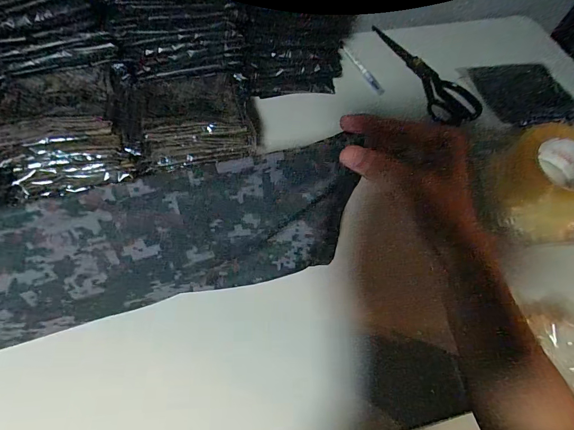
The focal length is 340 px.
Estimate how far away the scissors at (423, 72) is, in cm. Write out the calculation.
Edges: (372, 31), (483, 108)
True size parallel to the image plane ≈ 22.2 cm
Size in pixels = sqrt((483 - 372)^2 + (108 - 31)^2) = 135 px
Distance = focal length * true size / size in pixels = 340 * 22.2 / 135 = 55.9 cm
